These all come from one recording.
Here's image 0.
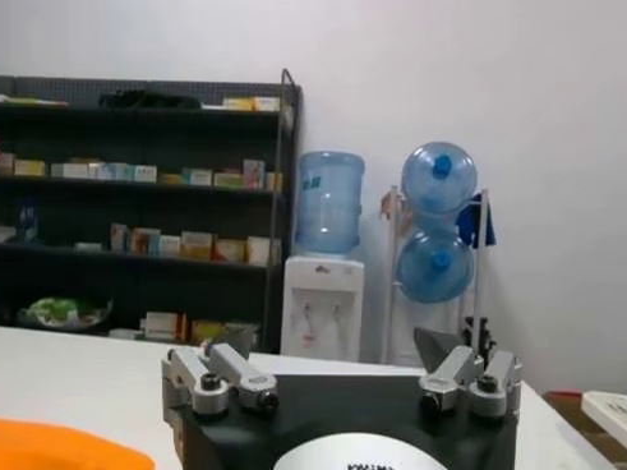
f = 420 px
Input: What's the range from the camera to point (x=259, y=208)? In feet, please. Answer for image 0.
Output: 6.5 feet
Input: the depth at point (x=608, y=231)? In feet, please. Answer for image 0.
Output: 5.9 feet
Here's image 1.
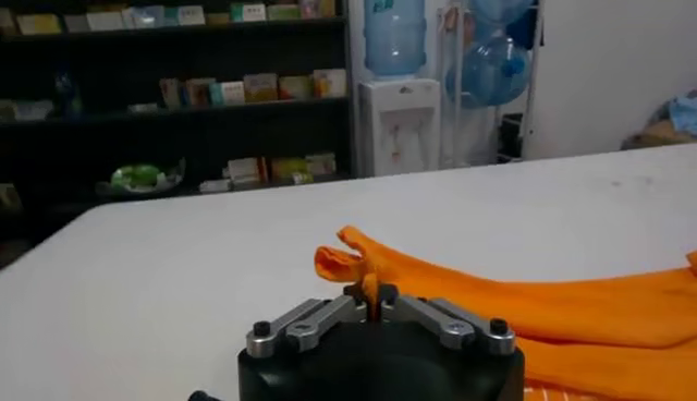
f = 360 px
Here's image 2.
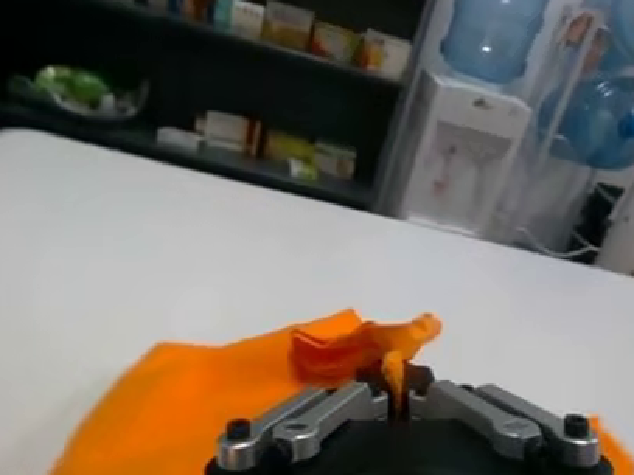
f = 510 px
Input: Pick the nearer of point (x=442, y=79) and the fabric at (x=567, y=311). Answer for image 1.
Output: the fabric at (x=567, y=311)
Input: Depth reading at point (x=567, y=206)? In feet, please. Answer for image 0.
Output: 6.0 feet
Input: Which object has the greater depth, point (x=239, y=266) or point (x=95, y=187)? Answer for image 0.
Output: point (x=95, y=187)
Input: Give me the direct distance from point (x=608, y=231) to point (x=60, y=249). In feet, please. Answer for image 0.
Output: 7.8 feet
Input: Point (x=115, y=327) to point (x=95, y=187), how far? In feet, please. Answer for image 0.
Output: 2.2 feet
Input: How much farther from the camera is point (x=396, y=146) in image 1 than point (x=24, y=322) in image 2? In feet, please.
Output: 3.9 feet
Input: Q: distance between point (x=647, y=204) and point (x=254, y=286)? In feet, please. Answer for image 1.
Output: 1.7 feet
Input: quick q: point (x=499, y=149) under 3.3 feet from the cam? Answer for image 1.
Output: nope
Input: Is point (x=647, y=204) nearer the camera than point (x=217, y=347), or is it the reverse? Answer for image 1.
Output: point (x=217, y=347)
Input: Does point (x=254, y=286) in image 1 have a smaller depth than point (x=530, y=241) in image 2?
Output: yep
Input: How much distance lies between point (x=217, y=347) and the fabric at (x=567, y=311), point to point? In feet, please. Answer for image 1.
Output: 1.0 feet
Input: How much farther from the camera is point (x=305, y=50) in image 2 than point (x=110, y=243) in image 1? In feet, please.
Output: 3.8 feet
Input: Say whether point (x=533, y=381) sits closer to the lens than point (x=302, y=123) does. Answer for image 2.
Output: yep
